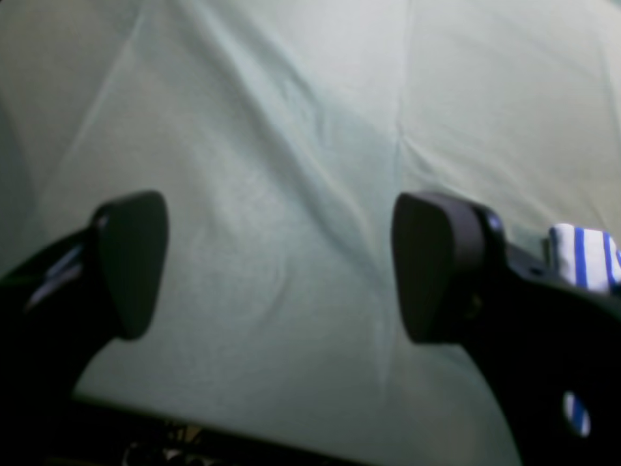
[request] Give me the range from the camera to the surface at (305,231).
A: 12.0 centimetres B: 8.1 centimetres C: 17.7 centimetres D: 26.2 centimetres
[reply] D
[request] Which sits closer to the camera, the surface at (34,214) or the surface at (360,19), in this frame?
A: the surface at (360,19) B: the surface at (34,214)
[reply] B
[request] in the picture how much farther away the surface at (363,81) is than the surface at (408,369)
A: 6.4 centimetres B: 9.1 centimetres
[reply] B
